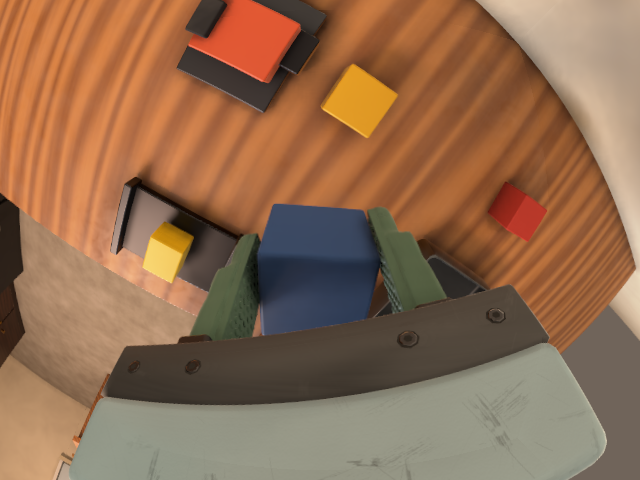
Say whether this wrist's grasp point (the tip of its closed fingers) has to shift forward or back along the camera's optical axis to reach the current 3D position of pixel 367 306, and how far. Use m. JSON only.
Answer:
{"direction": "back", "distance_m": 0.025}

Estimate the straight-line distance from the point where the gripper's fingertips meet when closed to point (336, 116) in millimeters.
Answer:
140

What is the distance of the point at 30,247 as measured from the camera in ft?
4.347

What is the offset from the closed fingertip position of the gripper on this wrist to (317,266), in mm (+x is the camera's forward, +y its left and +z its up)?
(-37, -1, -12)

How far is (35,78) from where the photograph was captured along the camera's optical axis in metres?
0.220

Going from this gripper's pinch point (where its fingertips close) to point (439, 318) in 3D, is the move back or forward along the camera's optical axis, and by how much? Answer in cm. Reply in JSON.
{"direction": "back", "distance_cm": 9.3}

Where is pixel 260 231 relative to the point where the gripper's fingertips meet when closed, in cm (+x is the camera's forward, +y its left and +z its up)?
(19.7, 7.0, 0.9)

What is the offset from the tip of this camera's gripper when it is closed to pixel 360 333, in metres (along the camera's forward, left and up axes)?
(-0.091, -0.011, -0.022)

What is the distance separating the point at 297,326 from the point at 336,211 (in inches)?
2.42

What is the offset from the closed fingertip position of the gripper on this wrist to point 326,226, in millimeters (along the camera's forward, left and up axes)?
(-17, -5, 5)

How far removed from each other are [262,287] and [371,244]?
5.0cm

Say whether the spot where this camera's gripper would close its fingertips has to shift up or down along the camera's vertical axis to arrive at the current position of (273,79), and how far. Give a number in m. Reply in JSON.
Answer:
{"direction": "up", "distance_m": 0.156}

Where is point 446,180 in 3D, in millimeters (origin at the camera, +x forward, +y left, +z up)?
(324, -152, 71)

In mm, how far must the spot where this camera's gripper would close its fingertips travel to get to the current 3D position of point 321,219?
14

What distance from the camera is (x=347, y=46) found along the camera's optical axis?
25.0 centimetres

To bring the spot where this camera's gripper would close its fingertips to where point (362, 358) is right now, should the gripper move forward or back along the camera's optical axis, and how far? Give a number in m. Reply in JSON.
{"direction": "back", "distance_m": 0.097}

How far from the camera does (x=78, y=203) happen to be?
1.040ft

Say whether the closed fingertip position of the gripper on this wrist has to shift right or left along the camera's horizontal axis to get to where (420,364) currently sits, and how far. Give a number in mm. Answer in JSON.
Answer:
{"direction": "right", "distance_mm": 22}

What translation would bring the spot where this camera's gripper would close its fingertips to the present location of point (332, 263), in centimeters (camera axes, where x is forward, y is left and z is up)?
(-3.8, -0.7, -1.1)

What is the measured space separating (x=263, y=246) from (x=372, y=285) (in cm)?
4.8
